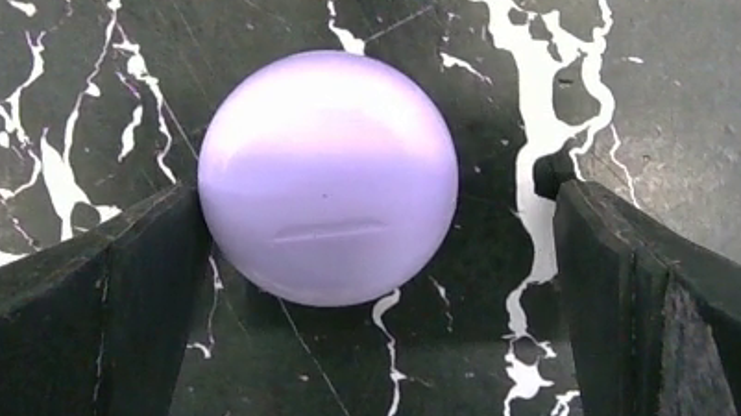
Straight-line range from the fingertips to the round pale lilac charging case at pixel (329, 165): 21 millimeters.
